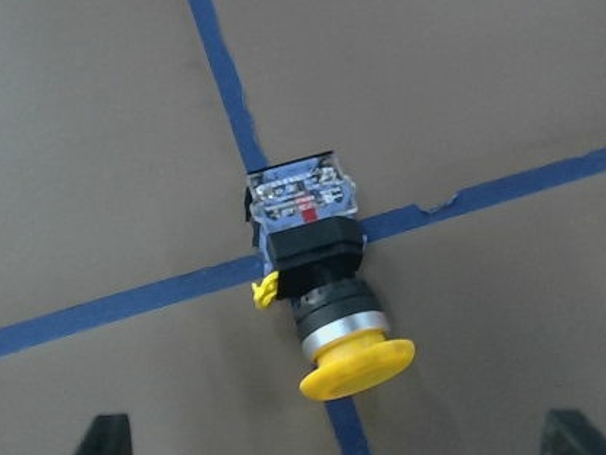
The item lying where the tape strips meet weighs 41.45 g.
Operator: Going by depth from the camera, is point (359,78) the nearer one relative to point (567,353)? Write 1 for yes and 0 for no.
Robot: 0
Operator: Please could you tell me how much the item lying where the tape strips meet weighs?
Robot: It weighs 41.45 g.
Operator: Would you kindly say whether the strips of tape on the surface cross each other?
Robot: Yes, the strips of tape cross each other.
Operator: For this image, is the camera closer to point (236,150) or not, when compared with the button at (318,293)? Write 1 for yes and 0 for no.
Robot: 0
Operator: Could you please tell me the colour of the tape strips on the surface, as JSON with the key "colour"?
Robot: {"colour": "blue"}
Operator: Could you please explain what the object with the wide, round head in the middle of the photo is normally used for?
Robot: It is normally pressed by hand to operate an electrical switch, such as one that stops or controls a machine.
